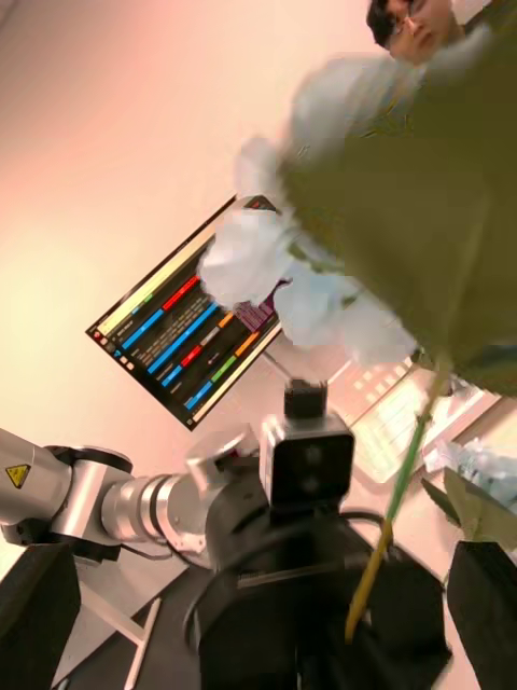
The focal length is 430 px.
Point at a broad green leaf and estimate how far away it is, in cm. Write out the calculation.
Location: (478, 515)
Opposite edges: (463, 532), (489, 497)
Size in the image = sqrt((489 - 463)**2 + (532 - 497)**2) = 44 px
True size ~ 4.9 cm
Depth = focal length * true size / size in the image = 430 * 4.9 / 44 = 47.9 cm
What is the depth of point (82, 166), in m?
2.220
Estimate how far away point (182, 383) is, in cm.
193.4
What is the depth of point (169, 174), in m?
2.227
